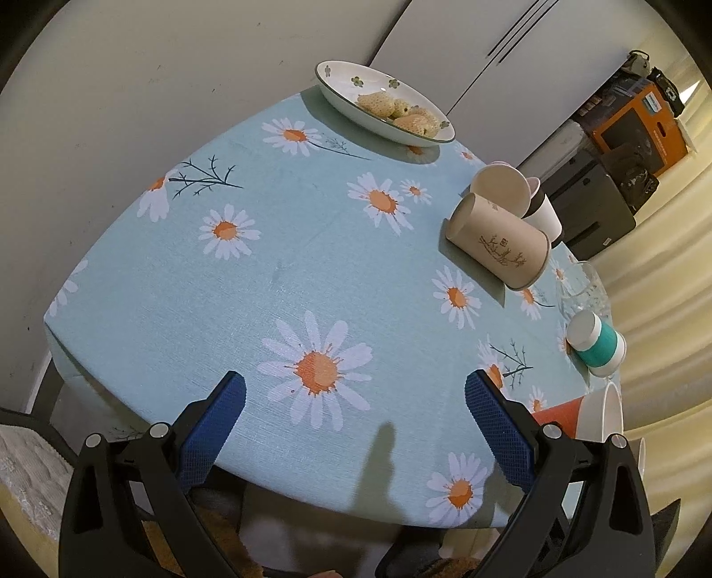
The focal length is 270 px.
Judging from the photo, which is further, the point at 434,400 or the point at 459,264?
the point at 459,264

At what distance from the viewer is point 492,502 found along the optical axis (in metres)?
0.152

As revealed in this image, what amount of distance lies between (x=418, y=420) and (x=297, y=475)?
8.2 cm

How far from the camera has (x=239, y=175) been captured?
0.587 feet

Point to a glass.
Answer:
(581, 291)

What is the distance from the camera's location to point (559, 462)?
0.160 ft

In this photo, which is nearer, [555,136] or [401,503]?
[401,503]

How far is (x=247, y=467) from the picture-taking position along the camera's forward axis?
11.0cm

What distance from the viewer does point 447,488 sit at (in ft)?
0.479

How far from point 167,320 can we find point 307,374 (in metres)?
0.083

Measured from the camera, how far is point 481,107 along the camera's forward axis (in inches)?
43.43

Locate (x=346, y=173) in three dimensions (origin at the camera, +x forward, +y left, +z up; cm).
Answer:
(22.9, 1.0, 11.1)

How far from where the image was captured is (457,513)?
13.9 cm

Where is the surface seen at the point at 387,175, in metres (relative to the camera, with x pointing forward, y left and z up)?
(0.253, -0.030, 0.121)

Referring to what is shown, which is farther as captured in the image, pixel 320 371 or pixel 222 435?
pixel 320 371

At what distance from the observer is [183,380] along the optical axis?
0.114m

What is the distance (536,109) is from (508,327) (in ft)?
4.881

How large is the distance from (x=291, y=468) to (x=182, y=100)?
1.973 ft
